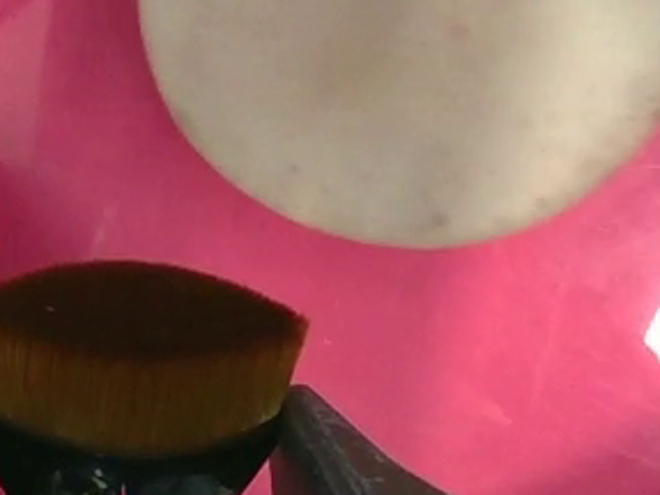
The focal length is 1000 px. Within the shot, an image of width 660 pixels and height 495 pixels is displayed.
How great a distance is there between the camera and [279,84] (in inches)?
6.62

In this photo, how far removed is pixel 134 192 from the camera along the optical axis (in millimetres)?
182

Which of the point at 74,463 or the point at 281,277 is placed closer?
the point at 74,463

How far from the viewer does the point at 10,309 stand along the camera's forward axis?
0.120 m

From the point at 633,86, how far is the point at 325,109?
46mm

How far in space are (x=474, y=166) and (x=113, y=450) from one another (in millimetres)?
78

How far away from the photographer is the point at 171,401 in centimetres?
11.7

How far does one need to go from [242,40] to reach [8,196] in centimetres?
5.7

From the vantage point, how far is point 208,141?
171mm

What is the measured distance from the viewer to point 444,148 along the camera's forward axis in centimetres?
16.7

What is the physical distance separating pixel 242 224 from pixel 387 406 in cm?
4.3

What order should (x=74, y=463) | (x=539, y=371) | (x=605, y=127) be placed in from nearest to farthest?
1. (x=74, y=463)
2. (x=605, y=127)
3. (x=539, y=371)

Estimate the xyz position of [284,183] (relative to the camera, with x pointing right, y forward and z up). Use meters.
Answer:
(-0.008, 0.171, 0.011)

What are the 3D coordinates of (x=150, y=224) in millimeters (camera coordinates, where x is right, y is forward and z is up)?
(-34, 184, 4)

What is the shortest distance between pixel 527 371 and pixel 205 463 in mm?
78

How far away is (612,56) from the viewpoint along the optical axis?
0.160 metres

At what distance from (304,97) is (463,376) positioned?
5.7 centimetres

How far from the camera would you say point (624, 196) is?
0.173m

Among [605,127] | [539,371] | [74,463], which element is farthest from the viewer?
[539,371]

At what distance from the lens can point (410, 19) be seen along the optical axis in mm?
164

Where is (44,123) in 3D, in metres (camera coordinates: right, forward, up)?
(-0.054, 0.182, 0.023)

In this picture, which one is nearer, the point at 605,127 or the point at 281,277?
the point at 605,127
